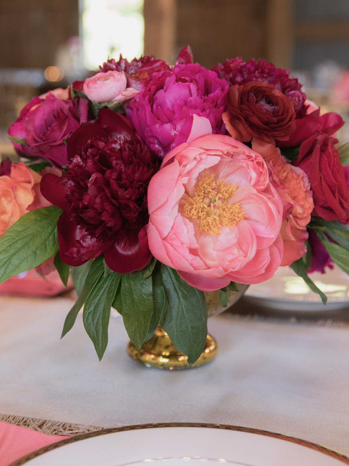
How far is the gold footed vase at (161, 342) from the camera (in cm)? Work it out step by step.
Edges: (133, 359), (248, 285)
True size ≈ 15.4 cm
Size in the image = √((248 − 133)² + (359 − 285)²) = 137 px
Focal length ≈ 620 px
Distance from the camera = focal length × true size / size in the image = 620 × 15.4 / 137 = 69.7 cm
